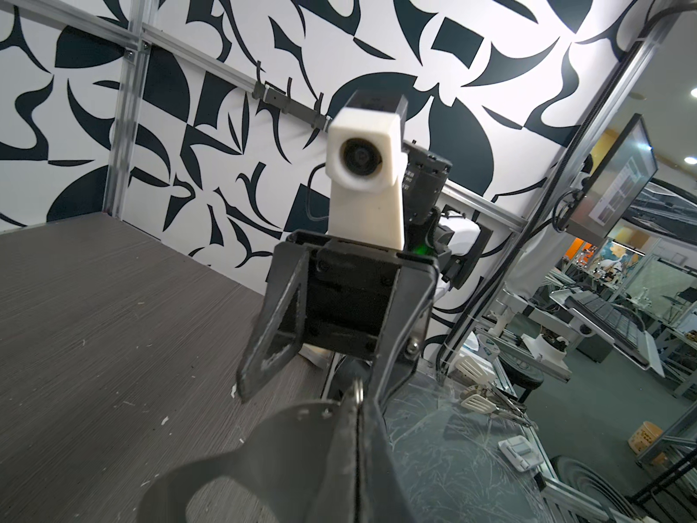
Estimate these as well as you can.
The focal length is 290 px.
In terms of depth, which comes first from the camera: the point at x=300, y=334 or the point at x=468, y=418? Use a full sentence. Answer: Of the point at x=300, y=334 and the point at x=468, y=418, nearest the camera position is the point at x=300, y=334.
How much distance lies between the point at x=374, y=473 and the point at x=361, y=265, point to point? A rough figure will do. Use a full sentence. Answer: From the point at x=374, y=473 to the point at x=361, y=265 it is 11 centimetres.
Estimate the camera's range to the point at x=90, y=475. A rough figure will do. Use a full sentence. Answer: The picture puts the point at x=90, y=475 at a depth of 37 centimetres.
For this image, determine the depth of the point at x=374, y=473. A rough figure will do. Answer in a sentence. Answer: The distance between the camera and the point at x=374, y=473 comes out to 7 centimetres.
